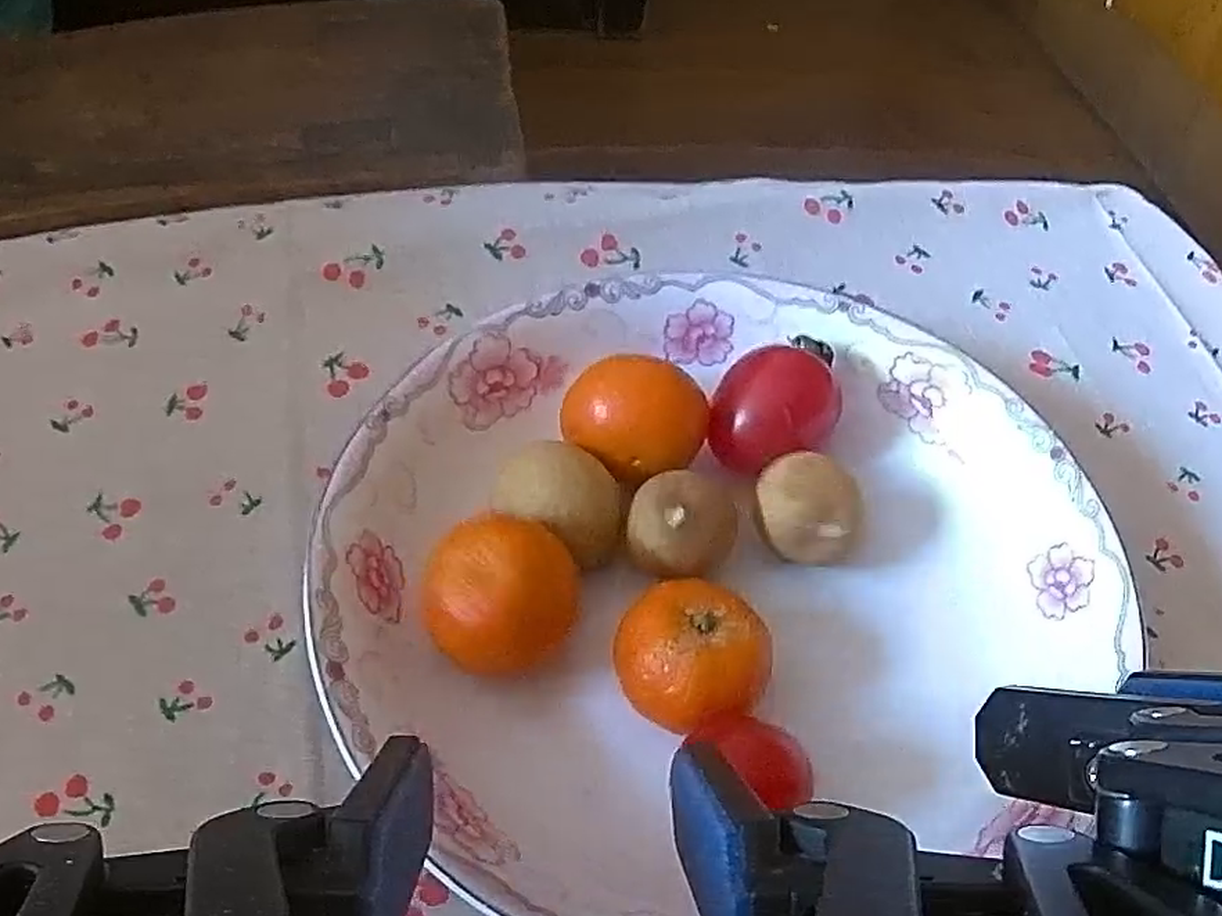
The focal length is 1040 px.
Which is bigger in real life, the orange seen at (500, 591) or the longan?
orange
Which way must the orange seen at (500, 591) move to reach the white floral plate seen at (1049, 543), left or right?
right
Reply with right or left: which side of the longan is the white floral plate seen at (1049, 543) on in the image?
right
